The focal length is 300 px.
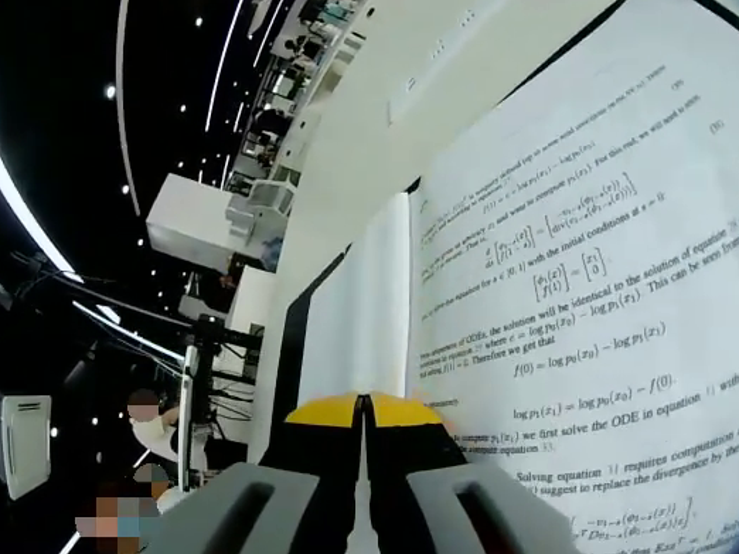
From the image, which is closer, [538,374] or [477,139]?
[538,374]

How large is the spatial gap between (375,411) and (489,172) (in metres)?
0.099

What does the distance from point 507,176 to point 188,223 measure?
4.651 m

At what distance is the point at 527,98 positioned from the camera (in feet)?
0.309

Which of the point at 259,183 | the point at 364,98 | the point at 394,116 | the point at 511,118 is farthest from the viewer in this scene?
the point at 259,183

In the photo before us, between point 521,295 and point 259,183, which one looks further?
point 259,183

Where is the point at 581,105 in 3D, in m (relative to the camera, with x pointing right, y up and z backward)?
(0.074, 0.058, -0.071)

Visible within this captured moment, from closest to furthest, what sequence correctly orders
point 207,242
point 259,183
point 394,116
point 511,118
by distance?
point 511,118
point 394,116
point 259,183
point 207,242

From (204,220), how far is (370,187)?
445.6cm

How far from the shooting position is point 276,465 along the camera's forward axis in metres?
0.061

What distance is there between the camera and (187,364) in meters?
0.414

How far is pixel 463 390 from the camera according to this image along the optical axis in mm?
90

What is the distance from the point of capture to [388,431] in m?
0.082

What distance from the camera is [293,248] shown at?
50.6 centimetres

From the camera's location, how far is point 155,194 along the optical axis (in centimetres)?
373.6

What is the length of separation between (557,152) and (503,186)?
0.083 feet

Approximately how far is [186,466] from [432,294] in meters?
0.511

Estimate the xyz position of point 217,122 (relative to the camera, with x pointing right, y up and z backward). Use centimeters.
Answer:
(-276.6, 281.6, -441.9)

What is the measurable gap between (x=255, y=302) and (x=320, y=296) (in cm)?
180.8

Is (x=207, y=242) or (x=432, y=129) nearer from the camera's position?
(x=432, y=129)

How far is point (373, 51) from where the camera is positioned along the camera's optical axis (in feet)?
1.542

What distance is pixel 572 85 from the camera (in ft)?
0.243

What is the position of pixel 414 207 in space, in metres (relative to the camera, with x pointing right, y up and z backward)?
(0.024, 0.037, -0.157)
